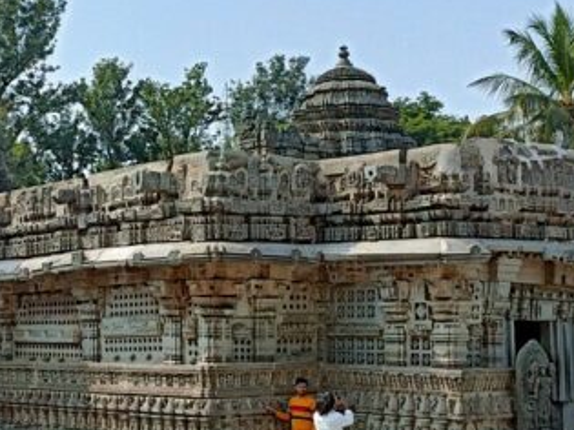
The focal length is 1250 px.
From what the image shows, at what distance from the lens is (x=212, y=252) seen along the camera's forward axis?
11.9 metres

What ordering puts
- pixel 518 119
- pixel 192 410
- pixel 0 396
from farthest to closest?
pixel 518 119 → pixel 0 396 → pixel 192 410

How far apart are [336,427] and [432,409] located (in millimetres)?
981

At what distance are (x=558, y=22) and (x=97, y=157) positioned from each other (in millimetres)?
14410

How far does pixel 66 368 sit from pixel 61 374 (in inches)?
6.6

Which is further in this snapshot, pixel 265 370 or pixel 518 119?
pixel 518 119

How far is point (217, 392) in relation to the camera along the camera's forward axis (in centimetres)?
1217

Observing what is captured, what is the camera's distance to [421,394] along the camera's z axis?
12.1 meters

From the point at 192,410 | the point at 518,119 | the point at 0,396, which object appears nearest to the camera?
the point at 192,410

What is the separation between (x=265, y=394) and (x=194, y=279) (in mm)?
1366

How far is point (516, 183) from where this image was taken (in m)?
12.7

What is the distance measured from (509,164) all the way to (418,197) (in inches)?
37.7

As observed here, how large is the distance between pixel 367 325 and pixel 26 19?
27103 millimetres

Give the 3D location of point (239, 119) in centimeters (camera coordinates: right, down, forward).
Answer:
(-150, -295, 3894)

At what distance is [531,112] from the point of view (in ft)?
94.2

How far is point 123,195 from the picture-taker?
43.0 ft

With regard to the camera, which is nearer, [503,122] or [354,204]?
[354,204]

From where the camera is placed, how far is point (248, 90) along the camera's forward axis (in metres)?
39.2

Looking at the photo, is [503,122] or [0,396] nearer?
[0,396]

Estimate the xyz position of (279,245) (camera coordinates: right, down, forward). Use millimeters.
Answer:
(-87, 297, 12496)

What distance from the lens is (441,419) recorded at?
39.1ft

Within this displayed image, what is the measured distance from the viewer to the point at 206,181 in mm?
12281

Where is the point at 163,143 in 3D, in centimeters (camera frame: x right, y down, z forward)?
(-368, -214, 3705)
